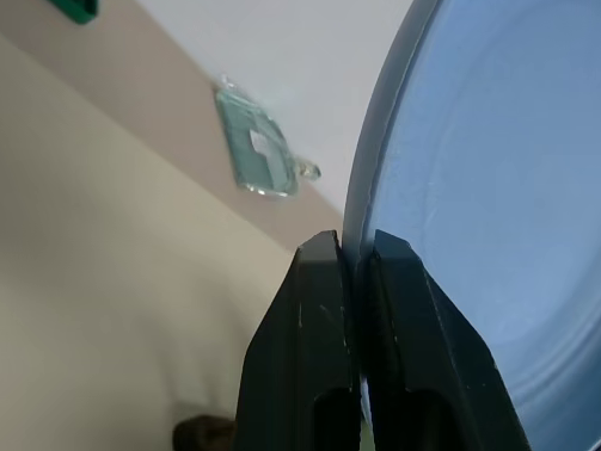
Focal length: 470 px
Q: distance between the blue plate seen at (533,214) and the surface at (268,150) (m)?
Roughly 0.496 m.

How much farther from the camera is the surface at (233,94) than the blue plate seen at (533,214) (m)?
Roughly 0.461 m.

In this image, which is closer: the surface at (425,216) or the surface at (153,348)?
The surface at (425,216).

